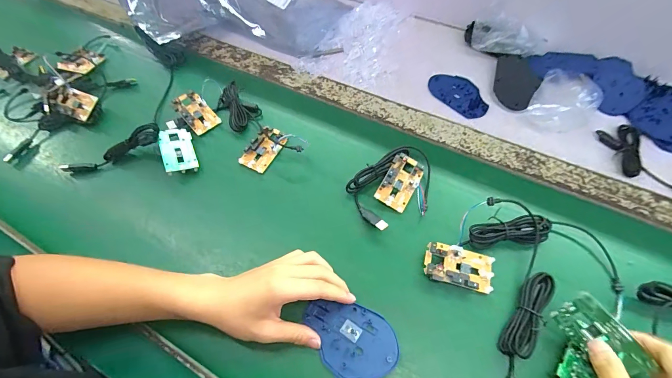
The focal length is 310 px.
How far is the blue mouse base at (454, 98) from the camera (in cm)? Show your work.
Opposite edges: (431, 76), (486, 113)
True size ≈ 11.0 cm
Size in the image = √((486 − 431)² + (113 − 76)²) = 66 px
Depth = focal length × true size ÷ size in the image = 310 × 11.0 ÷ 66 = 51.7 cm
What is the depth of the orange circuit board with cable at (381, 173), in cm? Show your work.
Opposite edges: (358, 212), (431, 168)
True size ≈ 11.5 cm
Size in the image = √((431 − 358)² + (212 − 168)²) = 85 px
Depth = focal length × true size ÷ size in the image = 310 × 11.5 ÷ 85 = 41.9 cm
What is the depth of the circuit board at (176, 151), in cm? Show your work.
Opposite edges: (172, 128), (183, 173)
True size ≈ 6.9 cm
Size in the image = √((183 − 172)² + (173 − 128)²) = 46 px
Depth = focal length × true size ÷ size in the image = 310 × 6.9 ÷ 46 = 46.5 cm
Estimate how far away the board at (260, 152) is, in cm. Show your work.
Opposite edges: (278, 129), (248, 168)
True size ≈ 7.4 cm
Size in the image = √((278 − 248)² + (168 − 129)²) = 49 px
Depth = focal length × true size ÷ size in the image = 310 × 7.4 ÷ 49 = 46.8 cm
